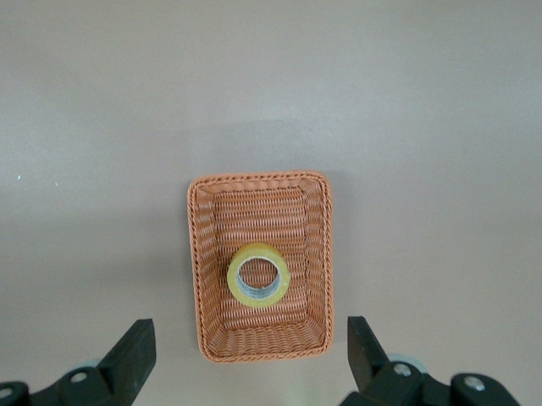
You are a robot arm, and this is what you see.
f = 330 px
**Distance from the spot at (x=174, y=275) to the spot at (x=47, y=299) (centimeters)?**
24.1 cm.

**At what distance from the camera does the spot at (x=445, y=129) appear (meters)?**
0.612 m.

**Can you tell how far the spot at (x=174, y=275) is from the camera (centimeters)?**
62.1 cm.

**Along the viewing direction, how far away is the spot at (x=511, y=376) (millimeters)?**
687 mm.

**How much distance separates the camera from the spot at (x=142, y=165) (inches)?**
23.3 in.

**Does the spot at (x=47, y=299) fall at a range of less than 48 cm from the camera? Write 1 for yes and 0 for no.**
0

